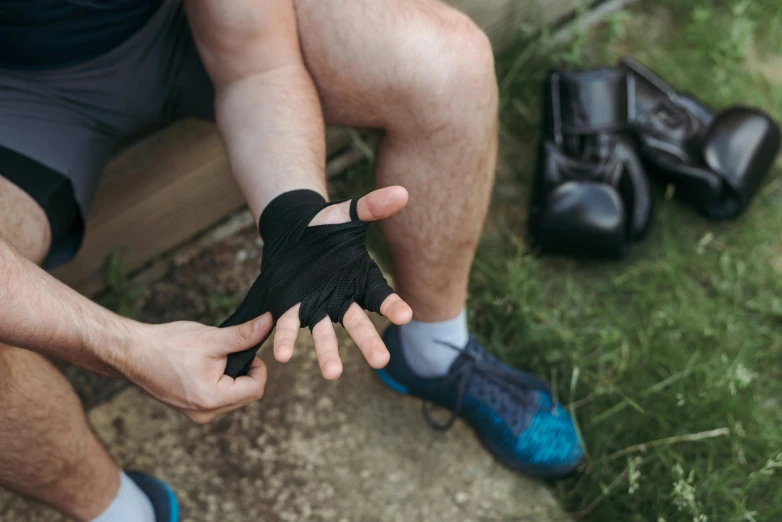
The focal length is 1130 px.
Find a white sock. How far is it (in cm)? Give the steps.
Pixel: (430, 349)
Endpoints: (406, 360), (466, 325)
Size in the image = √((466 − 406)² + (360 − 325)²) = 69 px
Actual size ≈ 8.5 cm
Distance from the camera = focal length × actual size / size in the image = 1130 × 8.5 / 69 = 139.2 cm
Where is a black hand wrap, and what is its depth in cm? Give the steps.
Pixel: (309, 268)
Endpoints: (225, 372), (355, 200)
Size in the image = √((355 − 225)² + (372 − 200)²) = 216 px
Actual size ≈ 21.2 cm
Distance from the camera = focal length × actual size / size in the image = 1130 × 21.2 / 216 = 110.9 cm
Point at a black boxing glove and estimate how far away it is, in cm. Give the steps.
Pixel: (588, 167)
Endpoints: (586, 71), (590, 253)
Size in the image = √((590 − 586)² + (253 − 71)²) = 182 px
Actual size ≈ 26.0 cm
Distance from the camera = focal length × actual size / size in the image = 1130 × 26.0 / 182 = 161.4 cm
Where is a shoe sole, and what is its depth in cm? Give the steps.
Pixel: (485, 441)
Endpoints: (375, 371), (561, 477)
Size in the image = √((561 − 375)² + (477 − 371)²) = 214 px
Actual size ≈ 26.3 cm
Distance from the camera = focal length × actual size / size in the image = 1130 × 26.3 / 214 = 138.9 cm
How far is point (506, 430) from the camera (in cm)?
136.2
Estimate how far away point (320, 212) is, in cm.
113.0
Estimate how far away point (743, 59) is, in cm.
189.8
